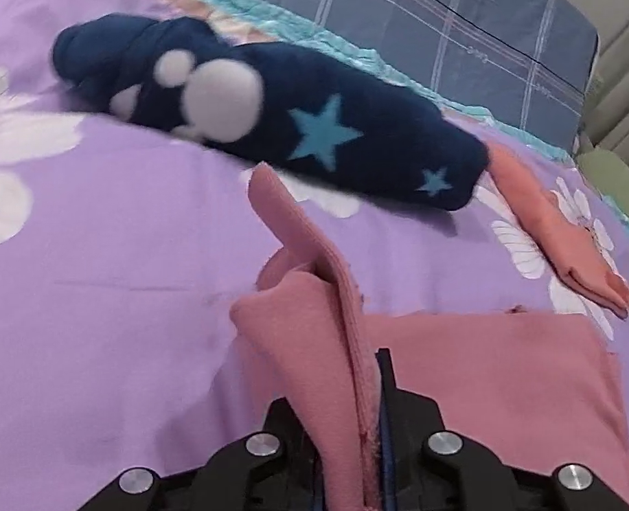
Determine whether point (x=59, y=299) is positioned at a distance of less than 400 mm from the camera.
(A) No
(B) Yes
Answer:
B
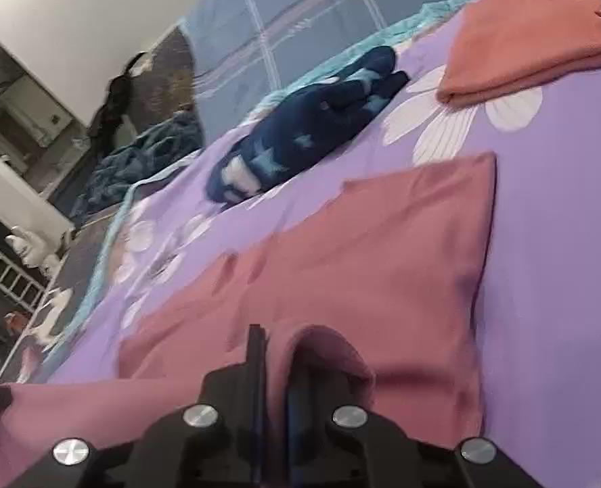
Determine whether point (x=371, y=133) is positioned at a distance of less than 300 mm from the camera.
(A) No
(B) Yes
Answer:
A
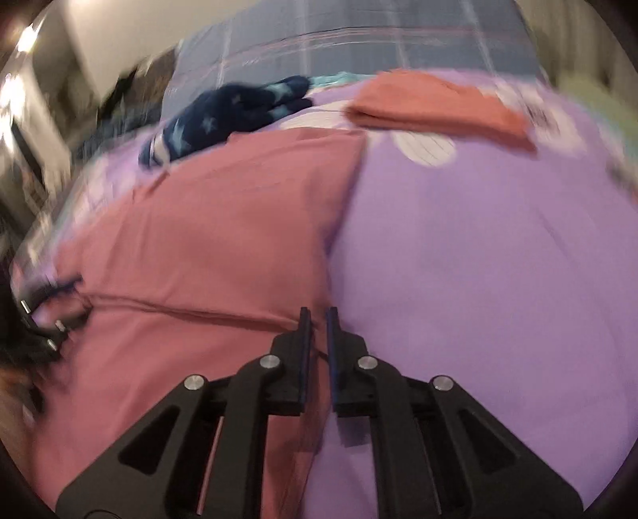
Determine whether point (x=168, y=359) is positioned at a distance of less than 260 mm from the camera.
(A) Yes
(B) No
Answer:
A
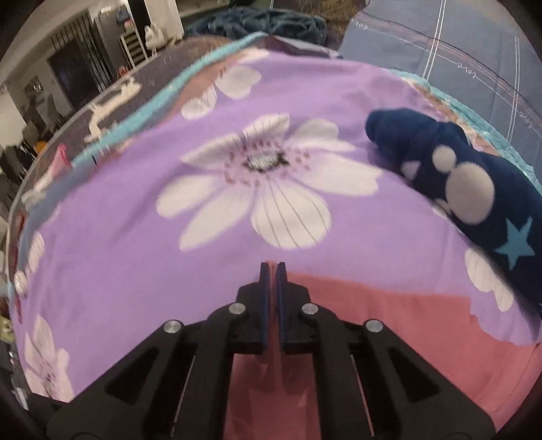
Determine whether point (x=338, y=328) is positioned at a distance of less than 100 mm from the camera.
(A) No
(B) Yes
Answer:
B
